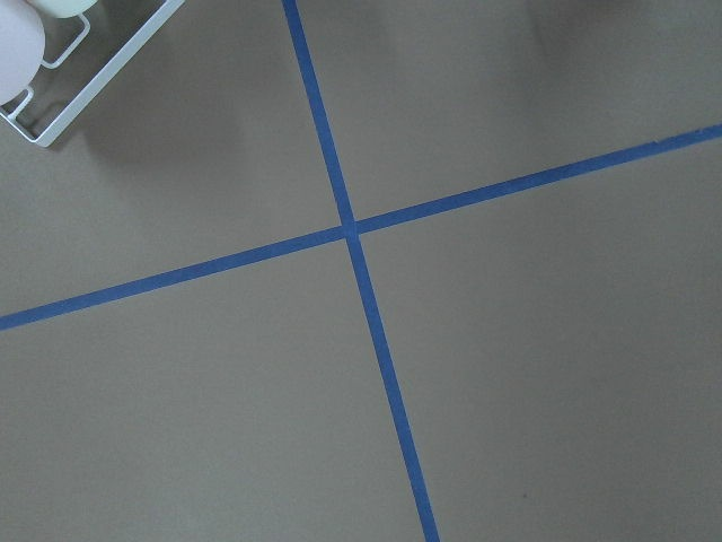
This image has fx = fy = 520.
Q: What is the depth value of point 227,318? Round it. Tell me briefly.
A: Point 227,318 appears at a camera distance of 38 cm.
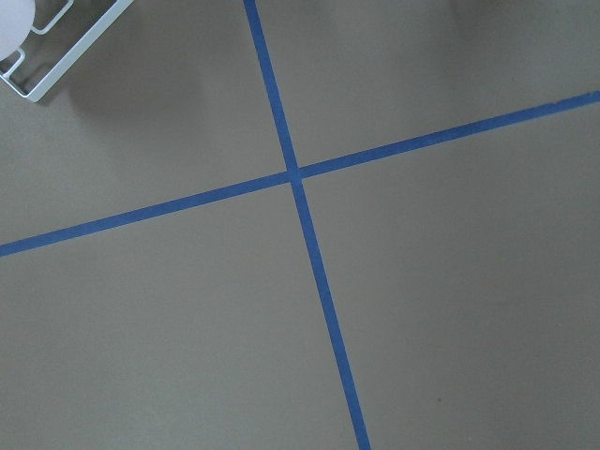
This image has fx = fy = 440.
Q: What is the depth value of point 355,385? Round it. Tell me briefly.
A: Point 355,385 appears at a camera distance of 37 cm.
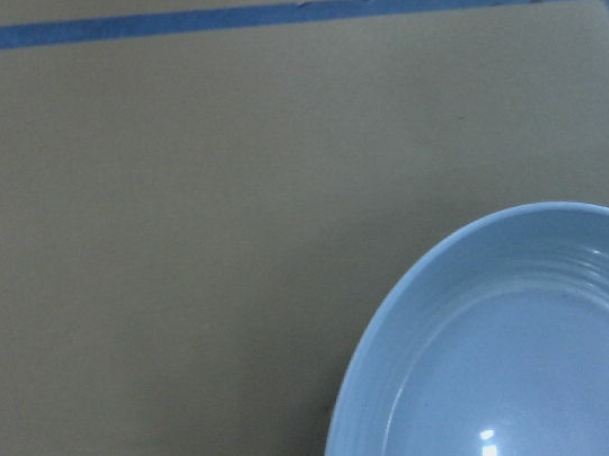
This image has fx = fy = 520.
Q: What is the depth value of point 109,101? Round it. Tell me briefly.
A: Point 109,101 appears at a camera distance of 19 cm.
